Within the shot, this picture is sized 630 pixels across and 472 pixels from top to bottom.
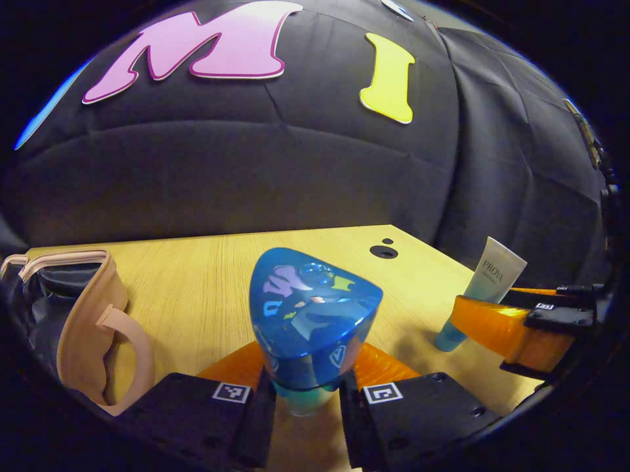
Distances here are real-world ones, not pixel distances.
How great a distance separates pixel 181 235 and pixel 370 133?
16.83 inches

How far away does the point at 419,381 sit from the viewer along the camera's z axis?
6.1 centimetres

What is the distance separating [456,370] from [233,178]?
43.4 centimetres

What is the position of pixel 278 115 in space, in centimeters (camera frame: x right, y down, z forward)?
(-5.8, -21.9, 28.7)

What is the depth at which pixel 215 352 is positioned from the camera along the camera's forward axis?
0.523ft

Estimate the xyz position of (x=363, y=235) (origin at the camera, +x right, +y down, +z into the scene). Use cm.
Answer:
(10.9, -0.3, 46.6)

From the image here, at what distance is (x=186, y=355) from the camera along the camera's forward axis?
0.480ft

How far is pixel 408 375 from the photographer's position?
0.07 m

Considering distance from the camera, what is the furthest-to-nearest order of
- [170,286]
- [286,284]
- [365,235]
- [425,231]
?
[425,231]
[365,235]
[170,286]
[286,284]

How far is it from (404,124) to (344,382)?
0.49 meters

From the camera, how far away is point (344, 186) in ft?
1.36

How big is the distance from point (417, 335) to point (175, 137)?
45.0 cm

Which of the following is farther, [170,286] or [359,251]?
[359,251]

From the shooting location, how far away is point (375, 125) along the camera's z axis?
354mm

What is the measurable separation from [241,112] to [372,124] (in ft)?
0.79

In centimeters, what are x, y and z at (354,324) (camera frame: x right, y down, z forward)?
(1.2, 3.2, 6.1)

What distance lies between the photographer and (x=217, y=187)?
0.33 metres

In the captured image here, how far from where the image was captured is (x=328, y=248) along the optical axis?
390 mm

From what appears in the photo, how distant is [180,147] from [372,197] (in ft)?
1.31

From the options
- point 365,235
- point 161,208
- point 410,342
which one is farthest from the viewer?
point 365,235

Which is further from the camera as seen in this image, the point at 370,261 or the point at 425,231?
the point at 425,231

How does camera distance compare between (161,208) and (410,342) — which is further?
(161,208)

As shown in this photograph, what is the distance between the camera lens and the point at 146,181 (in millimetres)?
261
